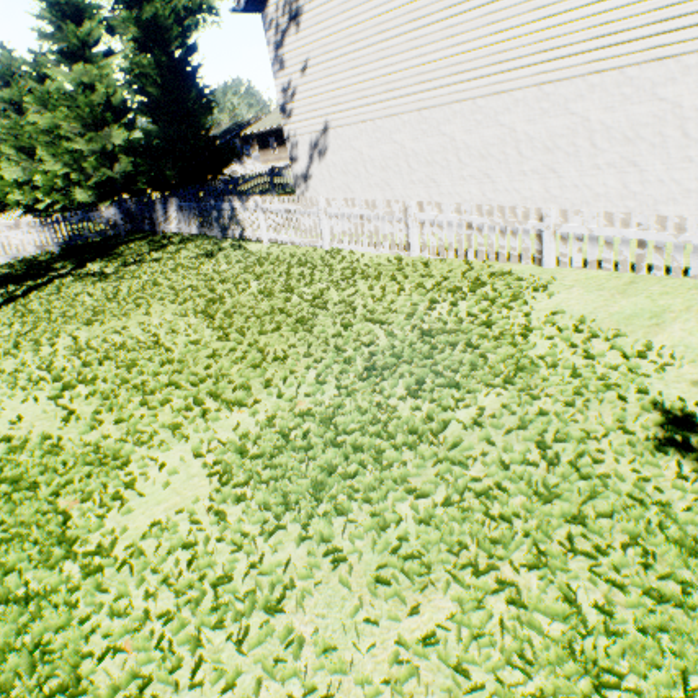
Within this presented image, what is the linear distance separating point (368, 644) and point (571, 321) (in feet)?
14.1

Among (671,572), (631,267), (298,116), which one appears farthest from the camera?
(298,116)

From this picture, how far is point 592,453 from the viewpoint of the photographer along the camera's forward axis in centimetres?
409

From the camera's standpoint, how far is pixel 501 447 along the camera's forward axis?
4271 mm

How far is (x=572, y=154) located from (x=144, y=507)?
839 cm

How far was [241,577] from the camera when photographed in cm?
342

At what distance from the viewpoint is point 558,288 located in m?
6.97

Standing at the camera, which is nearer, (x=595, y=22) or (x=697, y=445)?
(x=697, y=445)

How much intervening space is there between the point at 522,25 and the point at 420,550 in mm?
8647

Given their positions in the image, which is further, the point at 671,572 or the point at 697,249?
the point at 697,249

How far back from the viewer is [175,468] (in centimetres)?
441

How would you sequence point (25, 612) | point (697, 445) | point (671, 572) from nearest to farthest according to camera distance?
point (671, 572) < point (25, 612) < point (697, 445)

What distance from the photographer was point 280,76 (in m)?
12.7

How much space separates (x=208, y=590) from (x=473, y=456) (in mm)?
2047

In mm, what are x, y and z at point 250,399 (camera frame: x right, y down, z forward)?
(-1020, 489, 5449)

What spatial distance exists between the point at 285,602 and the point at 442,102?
9491 millimetres

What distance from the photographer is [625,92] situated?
7812 millimetres

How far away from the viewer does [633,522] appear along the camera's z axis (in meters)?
3.38

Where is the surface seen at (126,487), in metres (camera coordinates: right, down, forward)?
(-1.81, 1.10, 4.33)

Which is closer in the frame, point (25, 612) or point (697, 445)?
point (25, 612)

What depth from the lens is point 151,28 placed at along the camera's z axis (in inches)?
837

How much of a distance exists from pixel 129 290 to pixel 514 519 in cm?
949

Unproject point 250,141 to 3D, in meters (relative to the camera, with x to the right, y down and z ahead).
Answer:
(-11.71, -24.86, 59.04)
